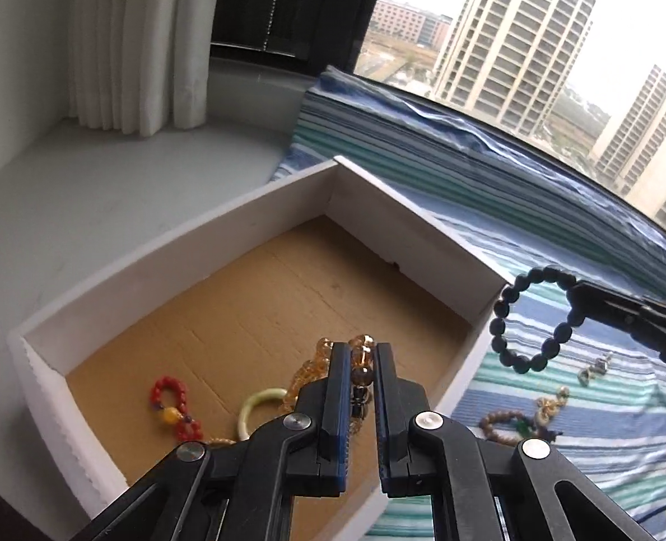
distance from camera to the spot at pixel (445, 102)? Give it in cm. Reply in plain English. -> The spot at pixel (445, 102) sits about 72.9 cm away.
From the camera's point of view, is the spot at pixel (415, 140) or the spot at pixel (278, 458) farther away? Reply in plain English. -> The spot at pixel (415, 140) lies farther out.
Which of these two is further from the camera: the spot at pixel (77, 252), the spot at pixel (261, 54)? Reply in plain English. -> The farther one is the spot at pixel (261, 54).
